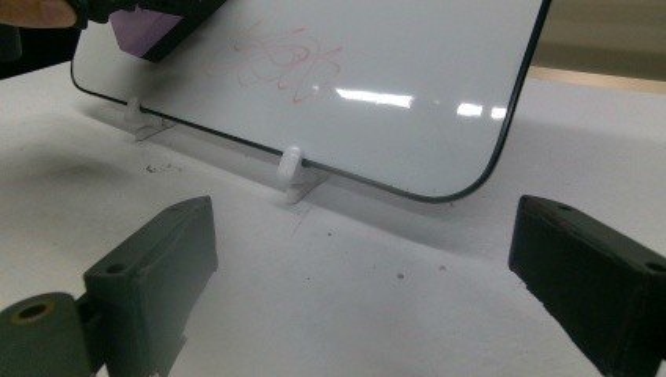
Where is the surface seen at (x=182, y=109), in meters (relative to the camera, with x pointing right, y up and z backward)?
(-0.113, 0.060, -0.257)

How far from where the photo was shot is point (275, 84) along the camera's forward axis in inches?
8.71

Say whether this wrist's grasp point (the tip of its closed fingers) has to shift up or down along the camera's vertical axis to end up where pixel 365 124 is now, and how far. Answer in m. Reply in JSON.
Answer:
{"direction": "up", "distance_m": 0.042}

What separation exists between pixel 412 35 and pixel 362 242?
0.115m

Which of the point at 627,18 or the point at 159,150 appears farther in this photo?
the point at 627,18

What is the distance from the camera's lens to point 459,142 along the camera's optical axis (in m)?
0.168

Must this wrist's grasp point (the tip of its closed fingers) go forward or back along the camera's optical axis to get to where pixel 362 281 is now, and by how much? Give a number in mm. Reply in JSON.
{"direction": "forward", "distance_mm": 55}

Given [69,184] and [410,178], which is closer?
[410,178]

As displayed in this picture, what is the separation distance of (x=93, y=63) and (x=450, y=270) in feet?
1.175

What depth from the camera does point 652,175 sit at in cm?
21.8

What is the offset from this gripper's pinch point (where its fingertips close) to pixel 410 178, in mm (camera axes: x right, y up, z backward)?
(32, 12, -64)

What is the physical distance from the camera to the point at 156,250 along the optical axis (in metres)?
0.068

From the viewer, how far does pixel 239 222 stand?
20.6 centimetres

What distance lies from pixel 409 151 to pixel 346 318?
8.8cm

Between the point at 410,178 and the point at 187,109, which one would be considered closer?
the point at 410,178

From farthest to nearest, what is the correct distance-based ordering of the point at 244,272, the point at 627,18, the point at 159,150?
the point at 627,18 > the point at 159,150 > the point at 244,272

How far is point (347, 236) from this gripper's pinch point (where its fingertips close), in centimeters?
8.2

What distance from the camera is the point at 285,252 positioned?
0.185 meters

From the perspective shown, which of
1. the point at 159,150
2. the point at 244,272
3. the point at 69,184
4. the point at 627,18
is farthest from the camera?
the point at 627,18

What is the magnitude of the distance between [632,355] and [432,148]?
122mm

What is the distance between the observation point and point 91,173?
257mm

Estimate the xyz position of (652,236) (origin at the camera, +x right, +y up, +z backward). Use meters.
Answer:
(0.169, -0.026, -0.179)

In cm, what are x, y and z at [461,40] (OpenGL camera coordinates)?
(6.5, 7.5, -17.2)

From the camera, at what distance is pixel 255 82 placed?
0.229m

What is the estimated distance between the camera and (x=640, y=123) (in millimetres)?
270

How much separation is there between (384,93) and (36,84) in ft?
1.543

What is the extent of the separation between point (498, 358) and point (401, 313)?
41 mm
